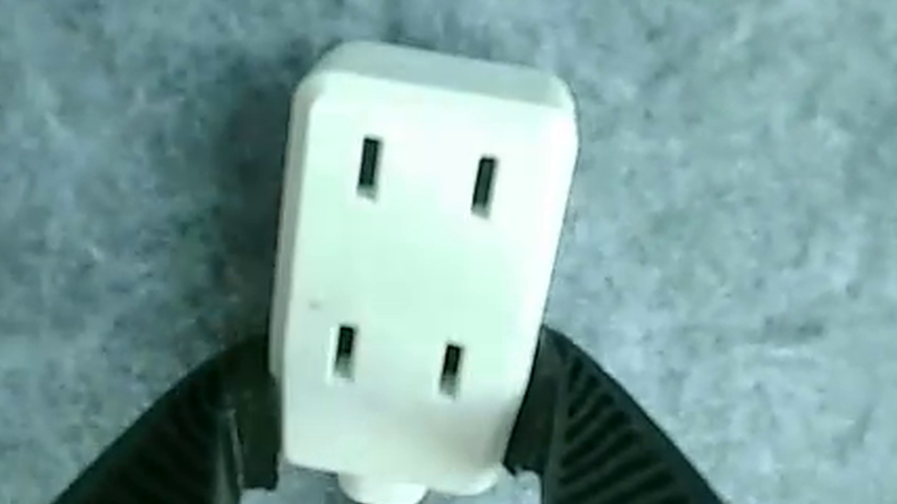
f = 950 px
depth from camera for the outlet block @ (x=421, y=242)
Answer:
Maybe 0.099 m.
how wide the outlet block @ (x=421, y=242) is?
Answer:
My estimate is 0.029 m.
